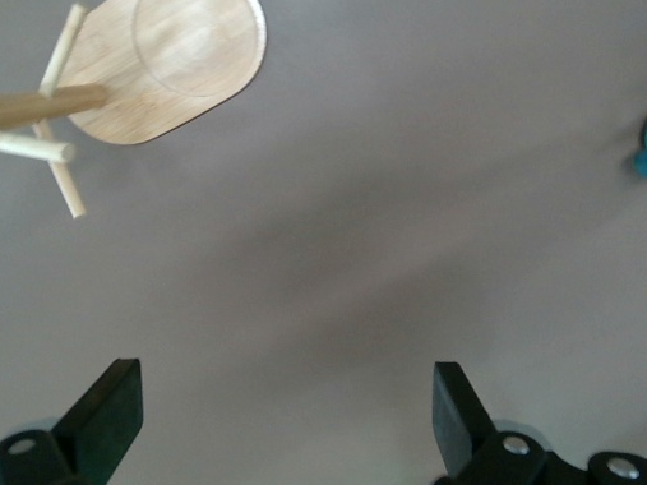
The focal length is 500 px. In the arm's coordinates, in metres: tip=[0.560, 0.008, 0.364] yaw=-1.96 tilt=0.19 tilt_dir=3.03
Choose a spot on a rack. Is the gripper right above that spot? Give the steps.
Rack: at (184, 44)
Where the gripper would land: (292, 151)
Gap right in the image ~ -0.099 m
Gap up in the image ~ 0.109 m
Image right, in the arm's axes = (cos(yaw), sin(yaw)) = (cos(-1.96), sin(-1.96)) = (-0.379, -0.925)
Image up, in the arm's axes = (-sin(yaw), cos(yaw)) = (0.925, -0.379)
Move = gap right * image right + gap up * image up = -0.099 * (-0.379, -0.925) + 0.109 * (0.925, -0.379) = (0.138, 0.050) m
Target = tip + move = (0.560, 0.008) + (0.138, 0.050) = (0.698, 0.058) m
Distance to move = sqrt(0.138**2 + 0.050**2) = 0.147 m
Lined up (within 0.02 m)? 0.147 >= 0.02, so no
